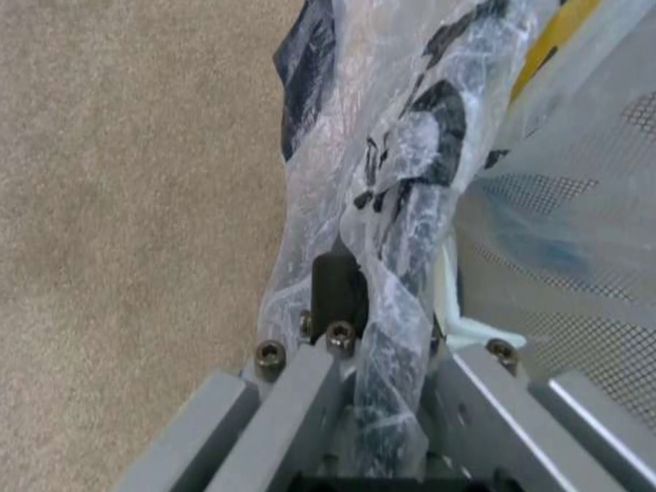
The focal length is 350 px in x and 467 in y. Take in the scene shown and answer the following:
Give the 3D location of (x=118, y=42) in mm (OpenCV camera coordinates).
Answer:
(-230, -168, 380)

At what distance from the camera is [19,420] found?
1.086ft

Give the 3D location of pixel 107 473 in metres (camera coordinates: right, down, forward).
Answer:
(-0.220, 0.170, 0.342)

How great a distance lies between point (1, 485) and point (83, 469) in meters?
0.069

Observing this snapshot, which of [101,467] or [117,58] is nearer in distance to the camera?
[101,467]

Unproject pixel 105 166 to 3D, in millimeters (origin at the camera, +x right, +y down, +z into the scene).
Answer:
(-236, -63, 366)

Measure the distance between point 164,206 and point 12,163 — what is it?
0.149 m

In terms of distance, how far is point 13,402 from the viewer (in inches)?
13.05

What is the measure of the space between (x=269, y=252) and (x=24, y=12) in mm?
320

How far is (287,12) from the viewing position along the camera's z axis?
0.424 metres

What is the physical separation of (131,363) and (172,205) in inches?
5.09

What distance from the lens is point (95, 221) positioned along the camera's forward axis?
0.359 meters

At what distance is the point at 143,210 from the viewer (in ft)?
1.211

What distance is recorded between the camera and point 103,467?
342mm

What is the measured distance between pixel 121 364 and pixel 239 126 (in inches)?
8.91

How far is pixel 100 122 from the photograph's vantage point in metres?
0.368

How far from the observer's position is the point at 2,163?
34.7cm

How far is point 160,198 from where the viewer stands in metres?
0.374

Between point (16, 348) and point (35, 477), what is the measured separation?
0.095 meters
